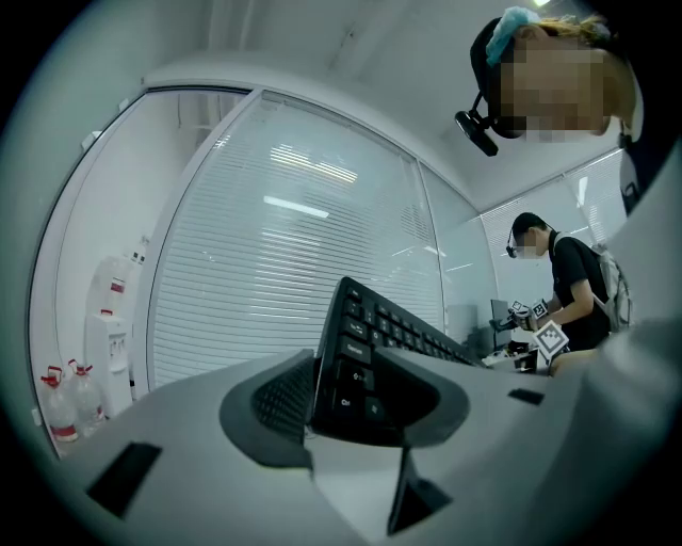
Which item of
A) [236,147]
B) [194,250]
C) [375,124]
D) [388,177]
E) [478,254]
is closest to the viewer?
[194,250]

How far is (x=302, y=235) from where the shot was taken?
1.775ft

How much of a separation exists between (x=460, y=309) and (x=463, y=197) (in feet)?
4.53

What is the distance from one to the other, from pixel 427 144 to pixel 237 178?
195.5 centimetres

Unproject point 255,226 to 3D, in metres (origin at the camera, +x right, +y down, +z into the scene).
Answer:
(-0.281, -0.149, 0.471)

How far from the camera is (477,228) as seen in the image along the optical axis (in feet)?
4.84

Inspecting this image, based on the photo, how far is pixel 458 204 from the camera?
1.35m

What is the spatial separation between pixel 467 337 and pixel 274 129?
165.6cm

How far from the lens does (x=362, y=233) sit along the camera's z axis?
0.67 metres

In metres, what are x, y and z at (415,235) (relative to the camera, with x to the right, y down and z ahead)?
(0.403, -0.210, 0.840)

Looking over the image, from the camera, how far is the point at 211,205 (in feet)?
1.36

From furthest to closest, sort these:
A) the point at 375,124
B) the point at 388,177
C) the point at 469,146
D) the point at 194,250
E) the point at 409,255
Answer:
the point at 469,146 → the point at 375,124 → the point at 388,177 → the point at 409,255 → the point at 194,250

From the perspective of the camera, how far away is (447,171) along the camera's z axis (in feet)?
4.59

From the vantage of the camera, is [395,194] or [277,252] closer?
[277,252]

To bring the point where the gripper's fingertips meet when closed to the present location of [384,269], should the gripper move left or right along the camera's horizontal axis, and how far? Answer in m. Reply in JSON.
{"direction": "right", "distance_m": 0.169}

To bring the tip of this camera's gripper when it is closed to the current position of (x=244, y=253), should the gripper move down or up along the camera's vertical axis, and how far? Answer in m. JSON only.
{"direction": "up", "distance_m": 0.112}

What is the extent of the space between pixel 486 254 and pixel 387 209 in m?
1.52

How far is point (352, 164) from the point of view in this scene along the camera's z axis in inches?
29.70

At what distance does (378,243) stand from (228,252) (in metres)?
0.57

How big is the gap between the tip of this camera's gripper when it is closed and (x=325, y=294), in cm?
42.5

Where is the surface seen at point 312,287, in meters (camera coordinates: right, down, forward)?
(-0.097, 0.048, 0.516)

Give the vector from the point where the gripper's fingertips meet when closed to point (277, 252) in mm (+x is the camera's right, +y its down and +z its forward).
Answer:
(-214, -119, 378)

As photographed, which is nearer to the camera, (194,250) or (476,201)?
(194,250)

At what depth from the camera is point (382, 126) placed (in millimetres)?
1010

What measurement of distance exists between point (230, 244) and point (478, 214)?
8.208ft

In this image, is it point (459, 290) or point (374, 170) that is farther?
point (459, 290)

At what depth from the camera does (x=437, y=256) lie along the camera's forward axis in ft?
2.96
